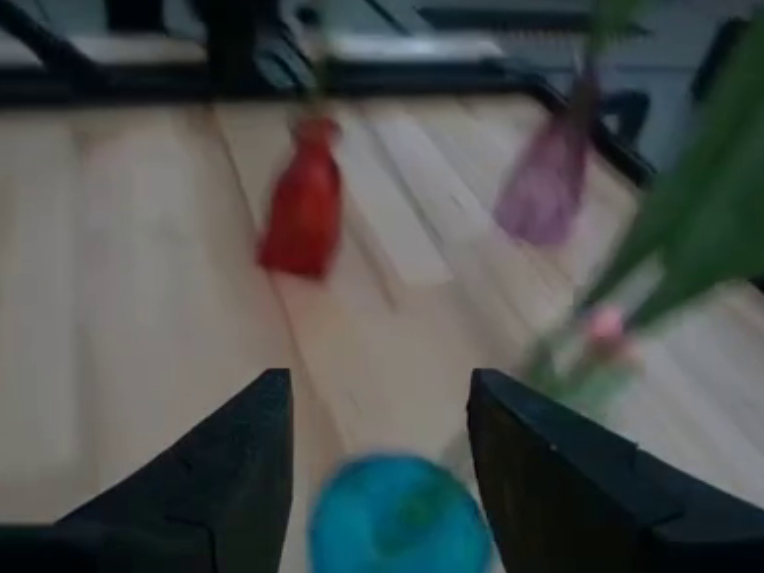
Does the blue vase seen at <396, 528> lie on the left-hand or right-hand side of the gripper?

It's right for the blue vase seen at <396, 528>.

What distance along the pointing axis separates the jaws from the blue vase seen at <396, 528>?

9 centimeters or so.

In the wrist image, what vertical offset does the blue vase seen at <396, 528> have from the end effector's pointing axis?

Moving 11 centimeters down aligns it.

